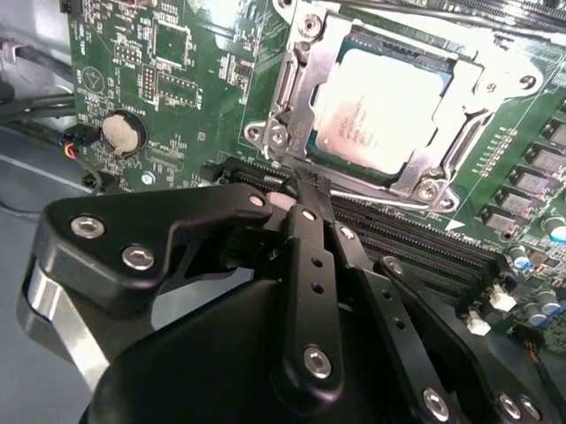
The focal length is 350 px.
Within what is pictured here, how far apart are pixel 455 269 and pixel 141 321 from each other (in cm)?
15.4

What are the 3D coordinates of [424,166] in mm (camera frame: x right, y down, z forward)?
(59, -18, 145)

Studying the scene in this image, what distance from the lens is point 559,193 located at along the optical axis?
14.4 cm

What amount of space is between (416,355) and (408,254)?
0.106 meters

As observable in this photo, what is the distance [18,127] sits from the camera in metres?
0.216

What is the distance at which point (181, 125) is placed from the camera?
171 millimetres

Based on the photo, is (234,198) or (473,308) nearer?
(234,198)

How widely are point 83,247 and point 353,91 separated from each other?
0.358 feet

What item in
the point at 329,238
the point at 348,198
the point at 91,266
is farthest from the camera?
the point at 348,198

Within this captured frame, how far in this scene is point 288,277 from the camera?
8.4 centimetres

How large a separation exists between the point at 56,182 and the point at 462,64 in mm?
210

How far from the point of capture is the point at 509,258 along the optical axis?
16.4cm

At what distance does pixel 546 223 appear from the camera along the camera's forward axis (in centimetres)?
15.0

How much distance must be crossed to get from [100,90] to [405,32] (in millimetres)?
142

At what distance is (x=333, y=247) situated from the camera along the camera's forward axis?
0.116 metres

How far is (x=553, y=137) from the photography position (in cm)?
12.8

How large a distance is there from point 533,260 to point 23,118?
0.282 m

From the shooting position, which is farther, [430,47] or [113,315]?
[430,47]

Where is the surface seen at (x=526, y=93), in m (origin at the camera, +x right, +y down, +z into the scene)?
(0.090, -0.043, 0.127)

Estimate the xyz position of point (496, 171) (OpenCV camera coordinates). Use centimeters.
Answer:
(9.0, -1.6, 14.6)

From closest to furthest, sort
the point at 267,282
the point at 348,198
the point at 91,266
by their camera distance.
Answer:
the point at 91,266
the point at 267,282
the point at 348,198

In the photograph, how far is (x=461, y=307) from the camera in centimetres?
17.7

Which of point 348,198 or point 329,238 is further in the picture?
point 348,198
